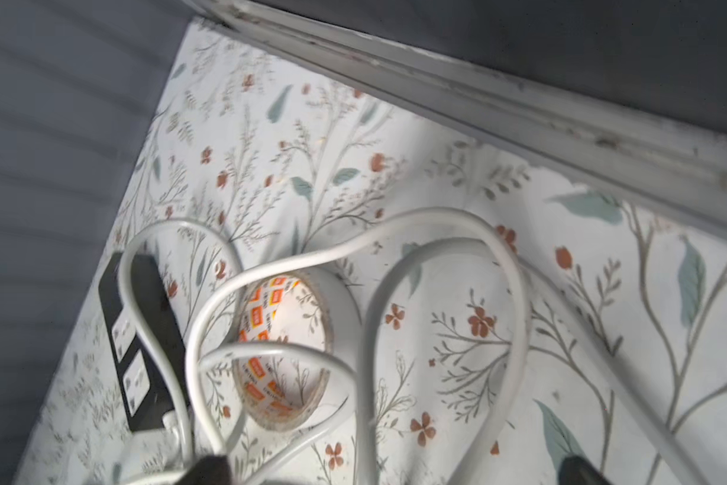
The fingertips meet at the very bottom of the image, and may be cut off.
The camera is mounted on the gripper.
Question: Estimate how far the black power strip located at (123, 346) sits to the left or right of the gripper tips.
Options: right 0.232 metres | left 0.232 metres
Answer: left 0.232 metres

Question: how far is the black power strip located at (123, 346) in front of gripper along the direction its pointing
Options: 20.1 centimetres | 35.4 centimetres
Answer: 20.1 centimetres

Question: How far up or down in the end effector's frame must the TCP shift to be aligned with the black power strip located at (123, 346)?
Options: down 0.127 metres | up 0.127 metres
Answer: down 0.127 metres

